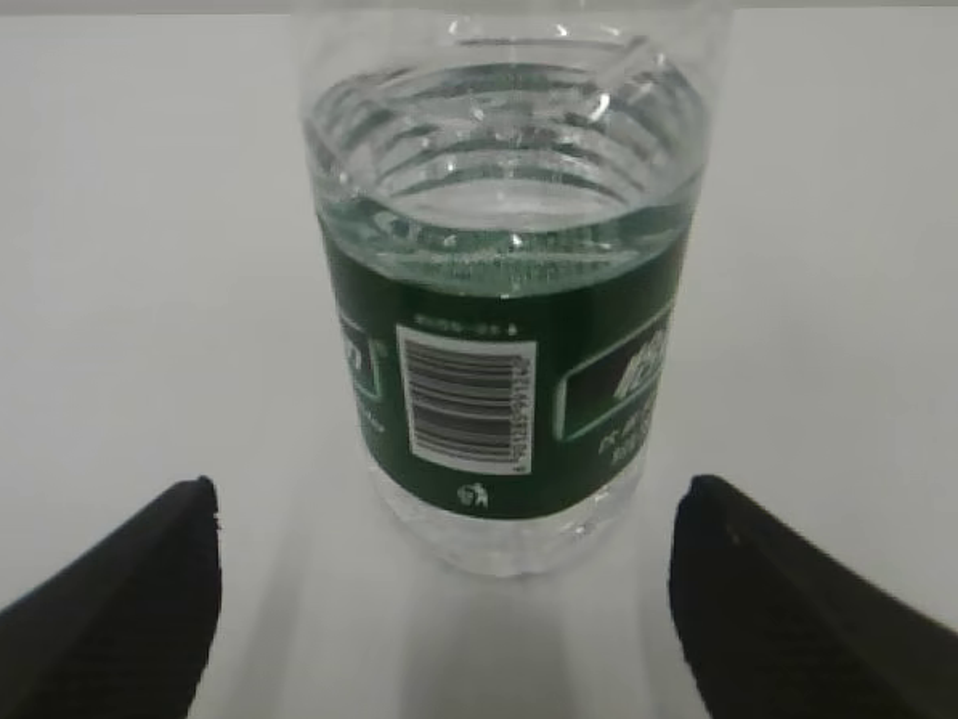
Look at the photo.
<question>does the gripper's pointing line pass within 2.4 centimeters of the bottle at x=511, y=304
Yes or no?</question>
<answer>no</answer>
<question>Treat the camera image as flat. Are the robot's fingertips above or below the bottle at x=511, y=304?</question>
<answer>below</answer>
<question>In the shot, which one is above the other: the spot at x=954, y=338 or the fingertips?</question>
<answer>the spot at x=954, y=338</answer>
